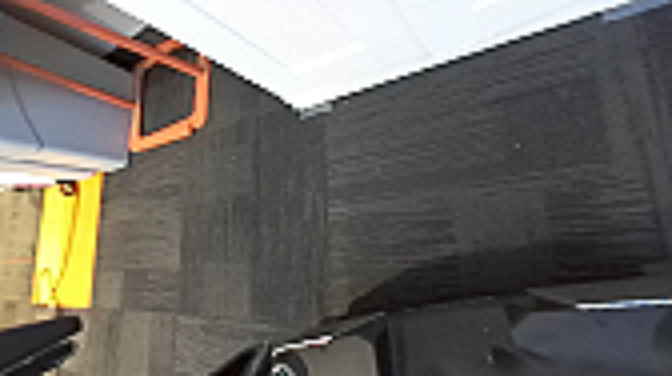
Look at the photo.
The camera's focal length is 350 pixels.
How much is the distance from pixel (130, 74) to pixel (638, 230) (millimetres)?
The distance is about 1791 mm.
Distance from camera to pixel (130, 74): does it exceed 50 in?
yes
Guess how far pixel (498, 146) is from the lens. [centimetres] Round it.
Close to 71 cm.
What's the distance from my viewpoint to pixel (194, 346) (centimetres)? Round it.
The camera is 110 cm from pixel (194, 346).
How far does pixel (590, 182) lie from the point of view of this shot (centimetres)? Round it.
Roughly 61 cm from the viewpoint.
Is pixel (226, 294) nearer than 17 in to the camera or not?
no
